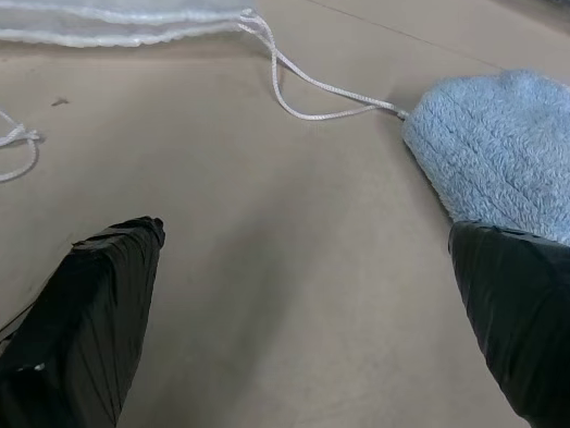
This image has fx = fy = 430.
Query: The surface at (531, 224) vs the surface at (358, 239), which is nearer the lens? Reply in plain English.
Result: From the camera's viewpoint, the closer of the surface at (531, 224) and the surface at (358, 239) is the surface at (531, 224).
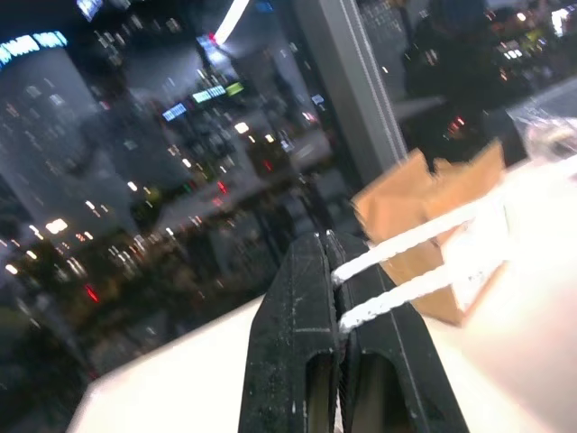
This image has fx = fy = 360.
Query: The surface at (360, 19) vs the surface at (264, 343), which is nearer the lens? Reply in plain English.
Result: From the camera's viewpoint, the closer of the surface at (360, 19) and the surface at (264, 343) is the surface at (264, 343).
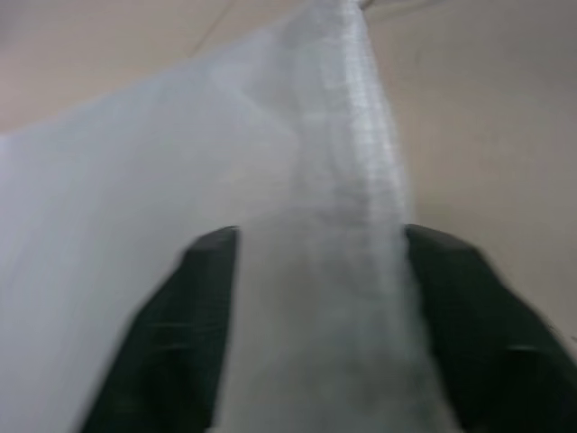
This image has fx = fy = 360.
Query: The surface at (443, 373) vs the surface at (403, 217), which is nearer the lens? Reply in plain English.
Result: From the camera's viewpoint, the closer of the surface at (443, 373) and the surface at (403, 217) is the surface at (443, 373).
